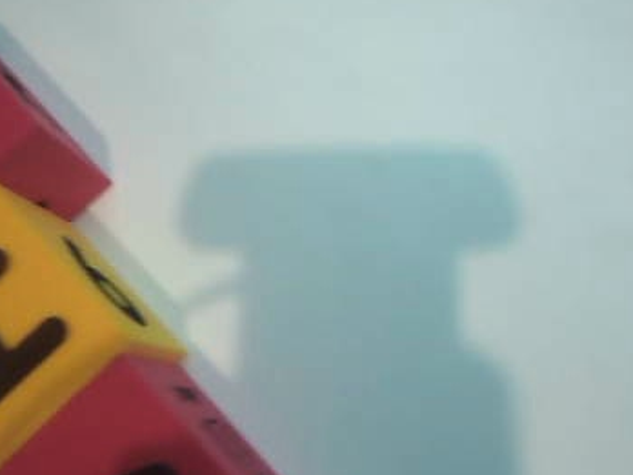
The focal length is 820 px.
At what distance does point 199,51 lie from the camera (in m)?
0.230

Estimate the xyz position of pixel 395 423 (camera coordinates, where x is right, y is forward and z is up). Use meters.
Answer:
(0.020, 0.208, -0.046)

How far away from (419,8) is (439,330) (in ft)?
0.286

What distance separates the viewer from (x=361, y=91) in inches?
8.83

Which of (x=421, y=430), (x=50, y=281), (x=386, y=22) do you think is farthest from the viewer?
(x=386, y=22)

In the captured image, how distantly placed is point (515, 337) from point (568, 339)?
1.2cm

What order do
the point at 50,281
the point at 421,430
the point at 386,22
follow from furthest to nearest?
1. the point at 386,22
2. the point at 421,430
3. the point at 50,281

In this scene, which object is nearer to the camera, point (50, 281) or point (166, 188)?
point (50, 281)

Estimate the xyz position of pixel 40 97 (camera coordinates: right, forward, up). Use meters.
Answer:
(-0.079, 0.231, 0.040)

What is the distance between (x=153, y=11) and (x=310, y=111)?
55mm

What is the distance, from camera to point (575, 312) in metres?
0.210

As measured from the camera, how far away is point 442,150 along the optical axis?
0.220m

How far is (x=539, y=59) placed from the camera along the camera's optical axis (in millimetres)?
222

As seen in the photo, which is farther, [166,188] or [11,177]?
[166,188]

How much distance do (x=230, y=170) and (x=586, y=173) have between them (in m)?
0.092

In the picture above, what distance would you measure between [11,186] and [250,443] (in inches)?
3.40

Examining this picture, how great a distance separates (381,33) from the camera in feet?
0.744

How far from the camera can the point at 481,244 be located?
214 millimetres

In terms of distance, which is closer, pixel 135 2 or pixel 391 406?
pixel 391 406

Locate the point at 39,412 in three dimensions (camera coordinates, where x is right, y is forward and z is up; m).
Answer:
(-0.056, 0.165, -0.036)

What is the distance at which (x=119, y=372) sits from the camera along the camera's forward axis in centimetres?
16.5

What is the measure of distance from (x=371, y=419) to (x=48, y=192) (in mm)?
99

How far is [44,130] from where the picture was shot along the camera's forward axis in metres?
0.181
